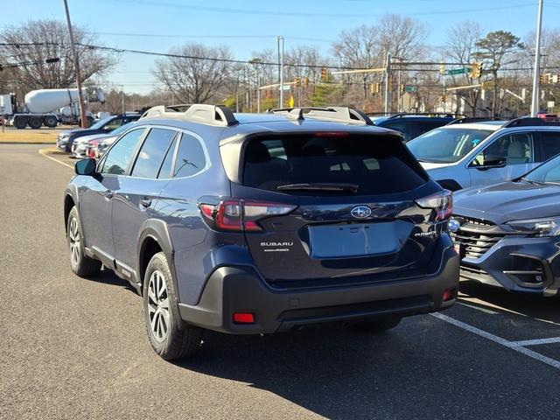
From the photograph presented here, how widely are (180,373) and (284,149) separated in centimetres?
167

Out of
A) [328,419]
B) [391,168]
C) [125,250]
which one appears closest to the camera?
[328,419]

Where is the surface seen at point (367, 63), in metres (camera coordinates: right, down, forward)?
(11.86, -19.77, 76.38)

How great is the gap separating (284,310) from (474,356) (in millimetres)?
1705

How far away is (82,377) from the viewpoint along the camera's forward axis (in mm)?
3752

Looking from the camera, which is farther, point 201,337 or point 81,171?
point 81,171

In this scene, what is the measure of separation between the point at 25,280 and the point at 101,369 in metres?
2.64

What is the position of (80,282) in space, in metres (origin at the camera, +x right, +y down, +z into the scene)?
(-2.12, 0.77, 6.01)

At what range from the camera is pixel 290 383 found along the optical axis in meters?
3.72

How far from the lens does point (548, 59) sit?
64938mm

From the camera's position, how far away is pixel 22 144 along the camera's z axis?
113 ft

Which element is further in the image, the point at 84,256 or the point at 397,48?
the point at 397,48

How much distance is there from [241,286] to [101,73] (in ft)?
261

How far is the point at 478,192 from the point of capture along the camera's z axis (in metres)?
6.07

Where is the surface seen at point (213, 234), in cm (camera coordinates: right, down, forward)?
(-39, 14, 333)

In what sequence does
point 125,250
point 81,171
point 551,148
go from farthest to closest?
point 551,148, point 81,171, point 125,250

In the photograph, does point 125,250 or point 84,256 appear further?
point 84,256

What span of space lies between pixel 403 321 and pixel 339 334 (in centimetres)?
67

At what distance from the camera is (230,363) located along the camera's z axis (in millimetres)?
4027

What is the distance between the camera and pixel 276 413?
3322mm

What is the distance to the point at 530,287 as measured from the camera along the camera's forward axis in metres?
4.93

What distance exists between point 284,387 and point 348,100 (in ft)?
257

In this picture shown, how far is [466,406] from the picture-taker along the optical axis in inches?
134
